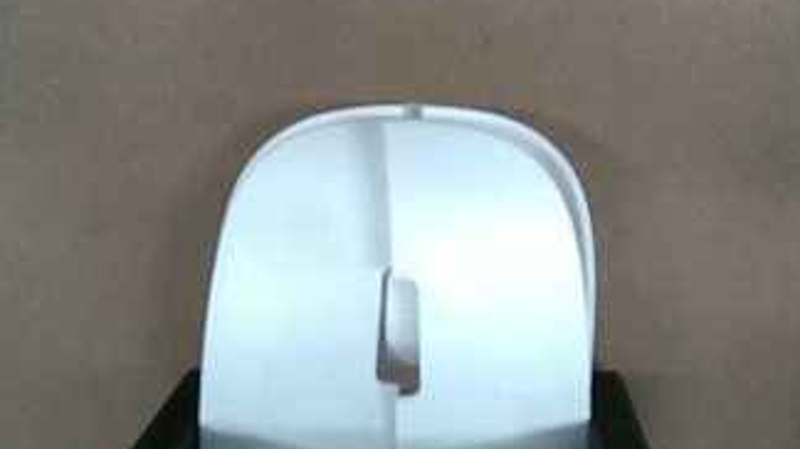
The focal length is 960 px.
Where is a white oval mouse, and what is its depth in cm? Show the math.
Location: (396, 349)
Opposite edges: (201, 389), (588, 389)
Size in pixels = 588 - 201 = 387 px
Real size ≈ 5.5 cm
Depth = focal length · real size / size in pixels = 960 · 5.5 / 387 = 13.6 cm
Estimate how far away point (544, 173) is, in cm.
13.4
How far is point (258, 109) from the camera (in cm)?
14.6
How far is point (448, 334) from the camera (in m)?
0.134
